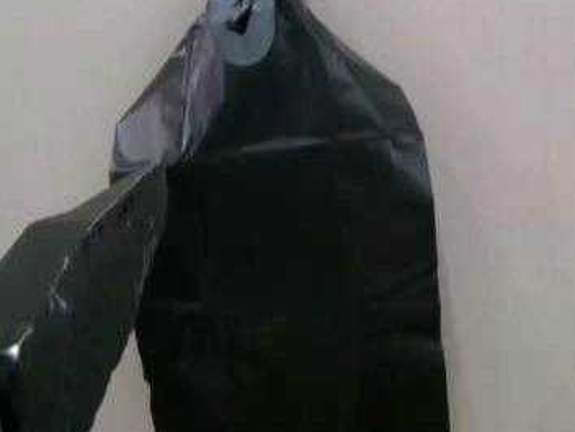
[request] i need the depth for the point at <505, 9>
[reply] 47.5cm
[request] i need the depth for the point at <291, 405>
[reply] 51.5cm
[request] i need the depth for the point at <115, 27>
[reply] 56.1cm
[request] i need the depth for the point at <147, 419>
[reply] 66.4cm
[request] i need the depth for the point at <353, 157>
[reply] 45.2cm
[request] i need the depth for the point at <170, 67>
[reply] 50.4cm
